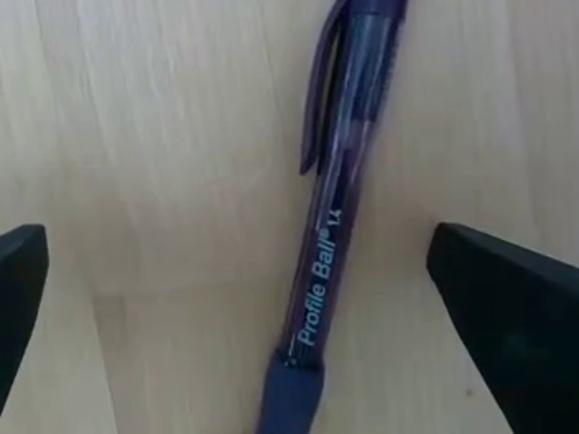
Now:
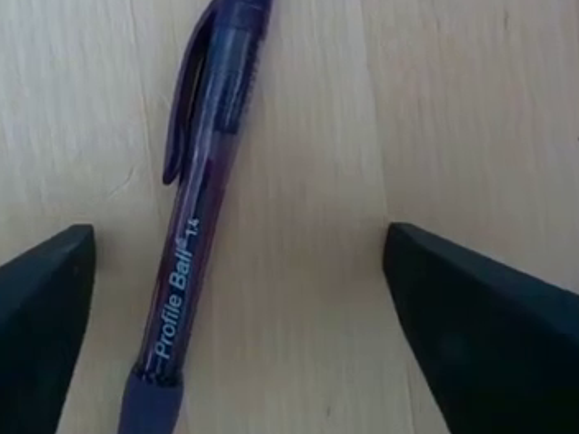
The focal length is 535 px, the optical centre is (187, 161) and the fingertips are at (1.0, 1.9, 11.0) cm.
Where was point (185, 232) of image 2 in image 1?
[326, 222]
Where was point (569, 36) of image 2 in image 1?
out of view
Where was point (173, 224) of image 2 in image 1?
[313, 215]
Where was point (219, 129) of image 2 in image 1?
[357, 117]
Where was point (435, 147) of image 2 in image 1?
out of view
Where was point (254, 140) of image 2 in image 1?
[393, 128]
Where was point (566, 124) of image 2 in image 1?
out of view
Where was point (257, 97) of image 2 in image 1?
[396, 84]
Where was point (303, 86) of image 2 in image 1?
[442, 69]
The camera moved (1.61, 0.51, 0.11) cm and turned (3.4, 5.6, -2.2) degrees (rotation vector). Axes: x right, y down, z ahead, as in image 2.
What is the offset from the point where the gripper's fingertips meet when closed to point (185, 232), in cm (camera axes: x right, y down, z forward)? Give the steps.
Same point in image 1: (326, 222)
Lens distortion: small
With the camera's turn undone = (326, 222) rotated by (-3.4, -5.6, 2.2) degrees = (269, 257)
Parallax in x = 269 − 185 = 84 px
Pixels from centre = 269 − 187 = 82 px
Depth = (focal length × move right − pixels from centre × move ahead) / parallax = (535 × 1.61 − 82 × 0.11) / 84 = (861.35 − 9.02) / 84 = 852.33 / 84 = 10.1 cm
Right of the camera = (x − centre x) × depth / focal length = (185 − 187) × 10.1 / 535 = 0.0 cm
Down from the camera = (y − centre y) × depth / focal length = (232 − 161) × 10.1 / 535 = 1.3 cm
Offset = (right, down, depth) − fingertips = (0.0, 1.3, 10.1) − (1.0, 1.9, 11.0) = (-1.0, -0.6, -0.9) cm
Would the fingertips close on that exact spot? yes
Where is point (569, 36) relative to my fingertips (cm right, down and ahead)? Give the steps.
Same point in image 1: out of view, so can't triangulate
Estimated depth ≈ 10.5 cm
Right of the camera = (x − centre x) × depth / focal length = (569 − 187) × 10.5 / 535 = 7.5 cm
Down from the camera = (y − centre y) × depth / focal length = (36 − 161) × 10.5 / 535 = -2.5 cm
Offset = (right, down, depth) − fingertips = (7.5, -2.5, 10.5) − (1.0, 1.9, 11.0) = (6.5, -4.4, -0.5) cm
Would the fingertips close on that exact spot? no
